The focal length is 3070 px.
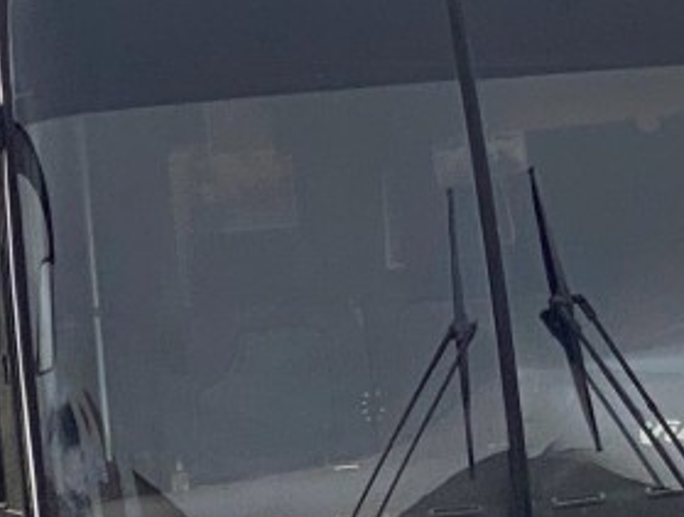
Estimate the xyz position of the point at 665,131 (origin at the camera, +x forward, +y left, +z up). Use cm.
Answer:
(786, -83, 33)

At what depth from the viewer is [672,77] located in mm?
7917

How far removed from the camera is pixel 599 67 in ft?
25.9

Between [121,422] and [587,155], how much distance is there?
1359 mm

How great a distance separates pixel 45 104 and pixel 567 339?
4.77ft

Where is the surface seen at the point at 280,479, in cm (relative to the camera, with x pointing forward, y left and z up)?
(744, 15, -54)

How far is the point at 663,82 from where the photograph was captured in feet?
25.9

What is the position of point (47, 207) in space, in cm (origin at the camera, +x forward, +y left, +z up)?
(771, 74, 13)

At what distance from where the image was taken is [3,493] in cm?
817

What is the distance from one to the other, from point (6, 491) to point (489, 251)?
1493 mm

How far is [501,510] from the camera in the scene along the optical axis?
7.41 m

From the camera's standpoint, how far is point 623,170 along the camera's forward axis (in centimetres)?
779

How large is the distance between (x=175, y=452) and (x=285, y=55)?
1090 millimetres

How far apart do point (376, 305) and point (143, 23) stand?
37.7 inches

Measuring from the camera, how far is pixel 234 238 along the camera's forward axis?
769 cm

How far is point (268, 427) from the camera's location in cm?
751

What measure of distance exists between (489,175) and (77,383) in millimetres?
1152

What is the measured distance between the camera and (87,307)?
25.1ft
